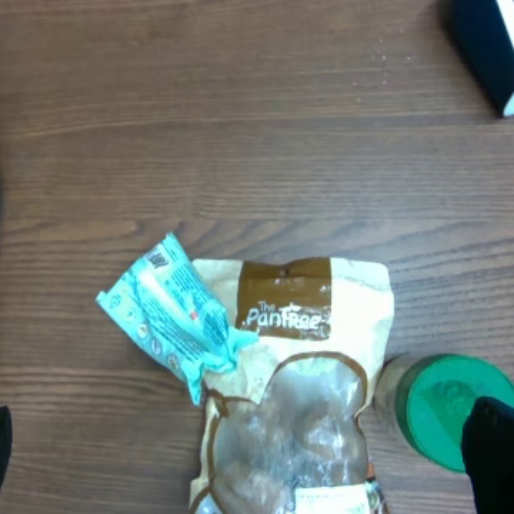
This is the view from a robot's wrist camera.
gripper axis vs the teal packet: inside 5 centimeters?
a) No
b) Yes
a) No

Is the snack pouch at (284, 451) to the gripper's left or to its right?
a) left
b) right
b) right

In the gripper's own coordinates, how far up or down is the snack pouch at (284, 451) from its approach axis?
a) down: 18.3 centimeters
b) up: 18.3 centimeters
a) down: 18.3 centimeters

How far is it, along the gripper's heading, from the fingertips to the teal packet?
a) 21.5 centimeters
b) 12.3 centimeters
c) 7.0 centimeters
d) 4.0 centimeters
a) 21.5 centimeters

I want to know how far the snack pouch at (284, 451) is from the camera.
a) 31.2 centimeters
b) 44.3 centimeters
a) 31.2 centimeters

